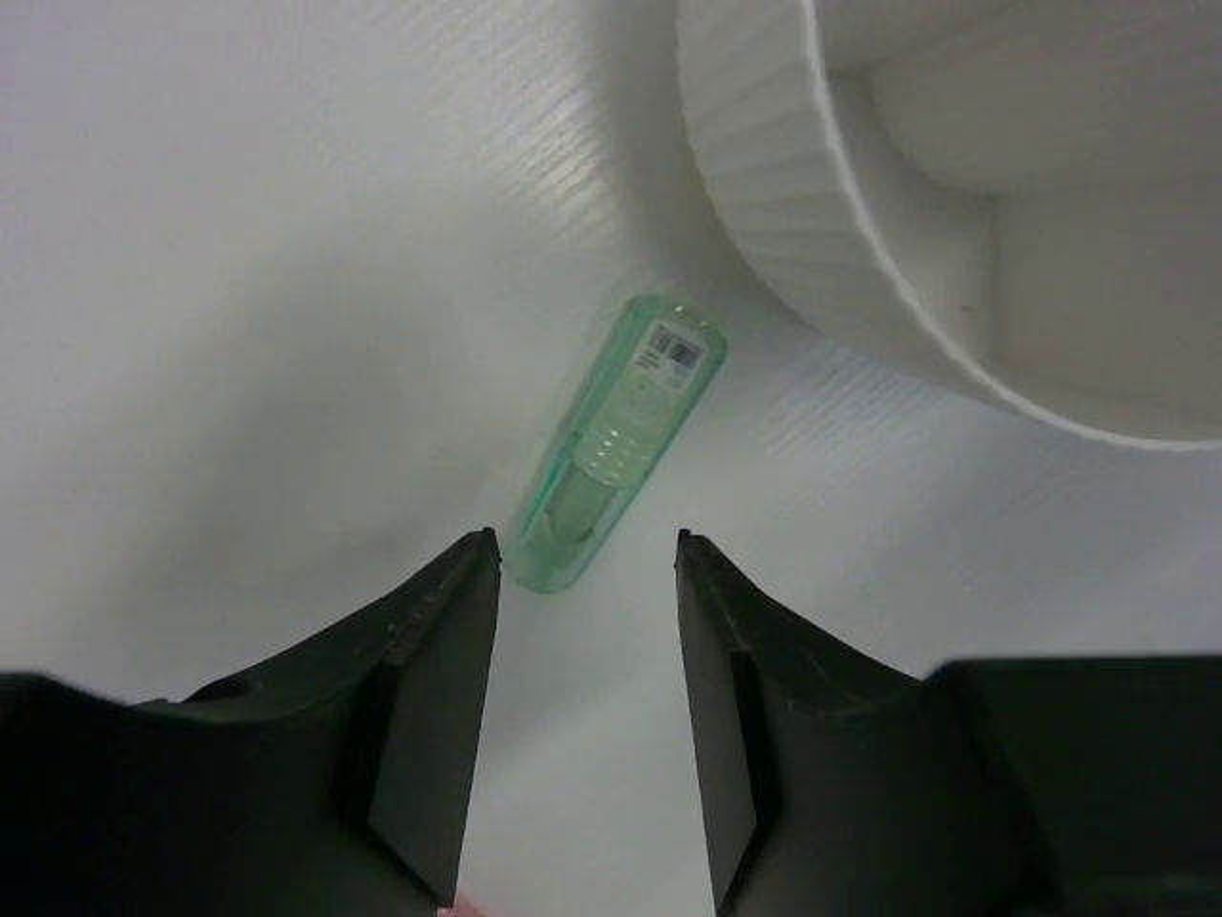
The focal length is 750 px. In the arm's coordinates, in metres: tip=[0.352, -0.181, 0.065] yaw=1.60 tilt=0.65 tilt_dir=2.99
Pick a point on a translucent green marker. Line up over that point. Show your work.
Translucent green marker: pixel (621, 440)
Going straight down, the gripper lands at: (566, 489)
Error right in the picture ≈ 0.014 m
Error up in the picture ≈ 0.013 m
Picture right, in the arm's axes = (cos(yaw), sin(yaw)) = (cos(1.60), sin(1.60)) = (-0.029, 1.000)
Picture up, in the arm's axes = (-sin(yaw), cos(yaw)) = (-1.000, -0.029)
Move = error right × picture right + error up × picture up = 0.014 × (-0.029, 1.000) + 0.013 × (-1.000, -0.029) = (-0.013, 0.014) m
New position = tip + move = (0.352, -0.181) + (-0.013, 0.014) = (0.339, -0.167) m
Length of the move = √((-0.013)² + 0.014²) = 0.019 m
Lined up before the move (within 0.02 m)? 0.019 < 0.02, so yes
